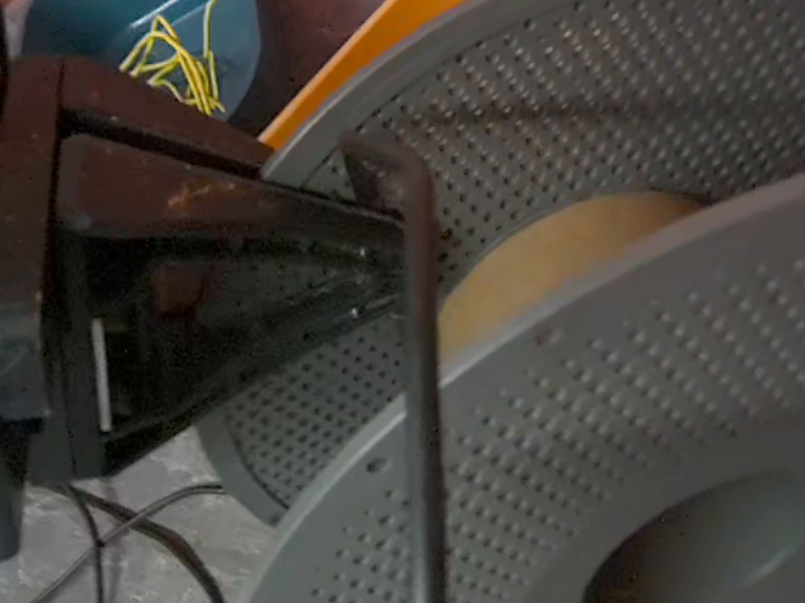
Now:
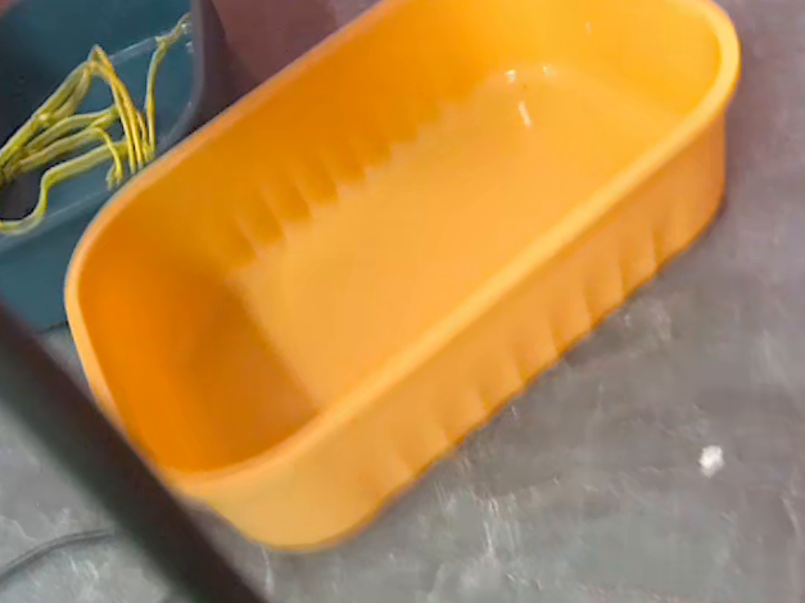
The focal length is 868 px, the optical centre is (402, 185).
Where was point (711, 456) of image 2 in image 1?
hidden
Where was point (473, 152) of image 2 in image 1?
hidden
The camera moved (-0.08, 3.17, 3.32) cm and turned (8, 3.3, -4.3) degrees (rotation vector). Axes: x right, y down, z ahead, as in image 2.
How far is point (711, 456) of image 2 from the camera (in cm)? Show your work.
Match in image 1: hidden, so can't triangulate
Depth ~ 26.7 cm
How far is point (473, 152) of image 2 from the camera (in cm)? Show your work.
Match in image 1: hidden, so can't triangulate
Depth ~ 39.4 cm
